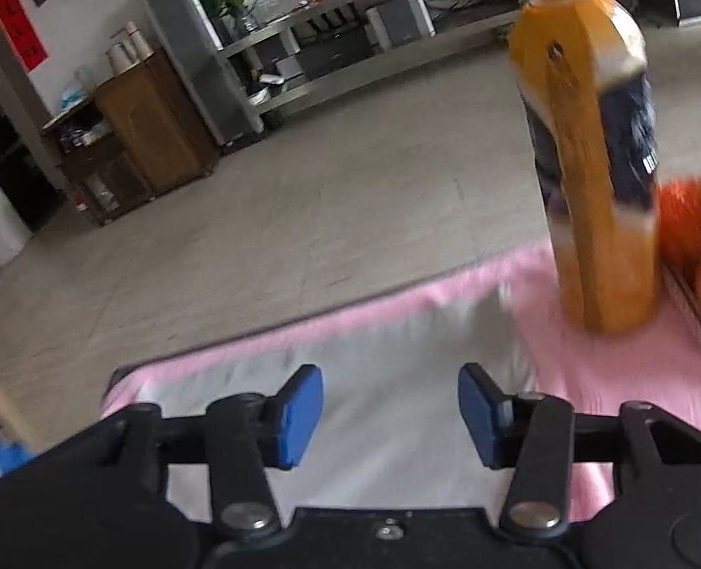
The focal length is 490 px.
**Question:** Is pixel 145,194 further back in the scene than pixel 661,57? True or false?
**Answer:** True.

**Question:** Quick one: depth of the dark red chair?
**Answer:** This image doesn't seem to have a dark red chair in it.

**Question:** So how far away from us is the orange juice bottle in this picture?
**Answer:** 24.7 centimeters.

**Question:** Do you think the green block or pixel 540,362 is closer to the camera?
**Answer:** This image doesn't seem to have a green block in it.

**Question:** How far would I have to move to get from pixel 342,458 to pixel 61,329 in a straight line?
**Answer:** 184.3 centimeters.

